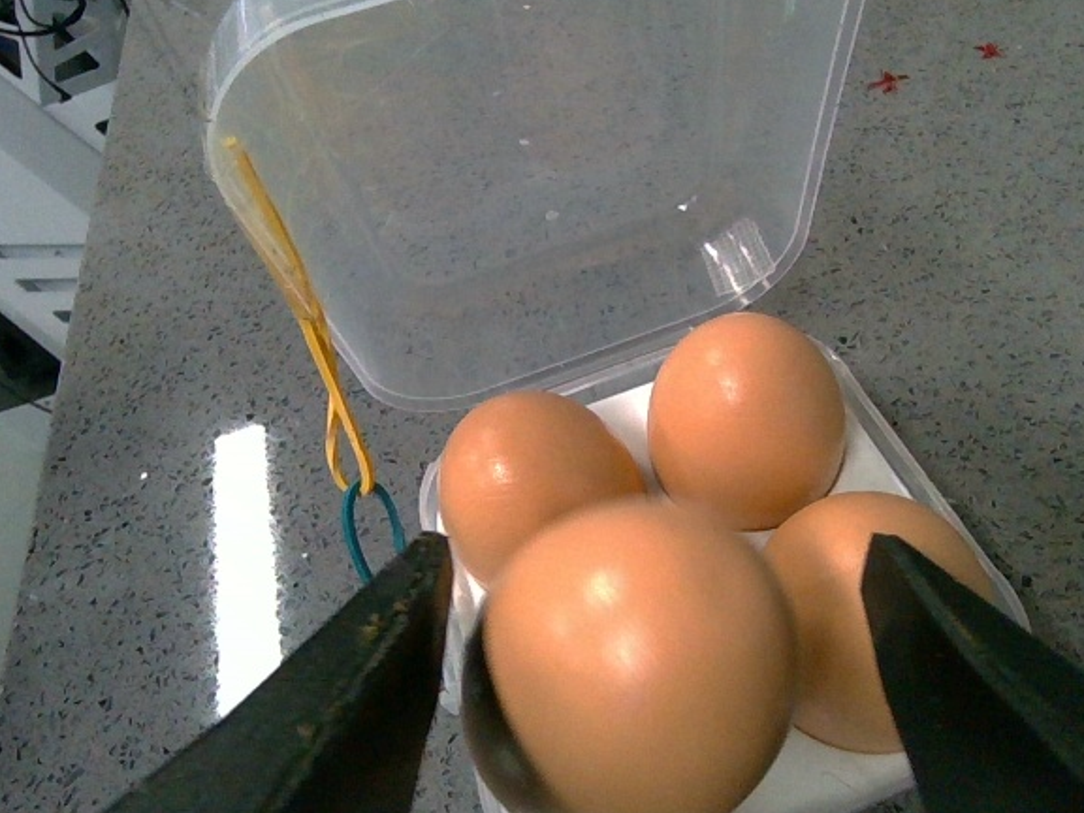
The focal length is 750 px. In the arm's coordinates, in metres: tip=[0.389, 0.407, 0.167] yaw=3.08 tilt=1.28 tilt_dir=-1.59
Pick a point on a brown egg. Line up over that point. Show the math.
Brown egg: at (748, 420)
Going straight down, the gripper lands at: (643, 555)
Error right in the picture: about 0.019 m
Error up in the picture: about 0.041 m
Picture right, in the arm's axes = (cos(yaw), sin(yaw)) = (cos(3.08), sin(3.08)) = (-0.998, 0.062)
Picture up, in the arm's axes = (-sin(yaw), cos(yaw)) = (-0.062, -0.998)
Move = error right * picture right + error up * picture up = 0.019 * (-0.998, 0.062) + 0.041 * (-0.062, -0.998) = (-0.022, -0.040) m
Target = tip + move = (0.389, 0.407) + (-0.022, -0.040) = (0.367, 0.367) m
Length of the move = sqrt((-0.022)^2 + (-0.040)^2) = 0.046 m
Lined up to begin with (within 0.02 m)? 0.046 >= 0.02, so no
